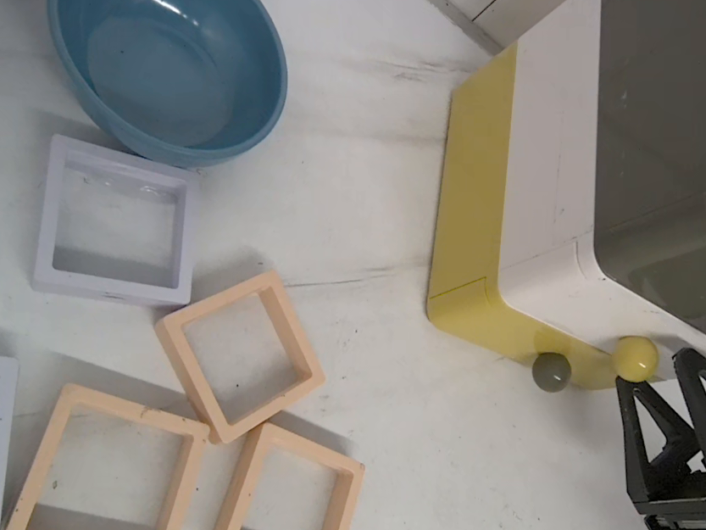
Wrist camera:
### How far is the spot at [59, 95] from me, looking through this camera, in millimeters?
The depth is 315 mm.

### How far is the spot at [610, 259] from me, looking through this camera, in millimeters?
The depth is 290 mm.

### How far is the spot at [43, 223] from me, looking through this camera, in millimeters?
The depth is 277 mm.

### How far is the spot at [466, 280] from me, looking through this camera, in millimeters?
The depth is 386 mm.

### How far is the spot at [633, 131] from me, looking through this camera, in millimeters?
The depth is 306 mm.

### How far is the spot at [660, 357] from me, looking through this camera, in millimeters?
The depth is 367 mm.

